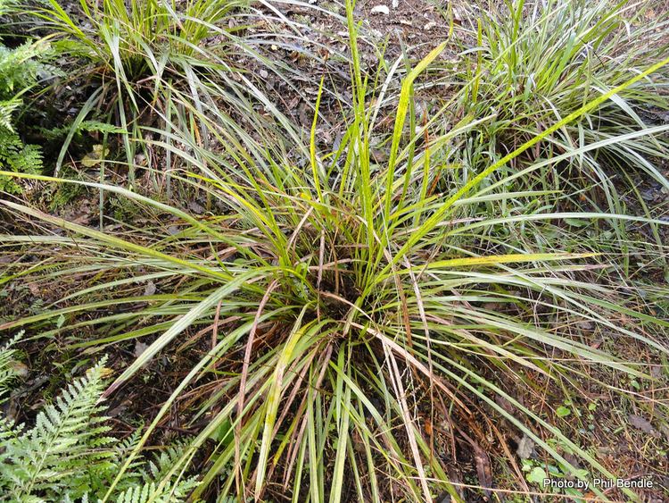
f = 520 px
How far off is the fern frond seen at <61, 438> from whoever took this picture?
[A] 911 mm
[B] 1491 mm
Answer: A
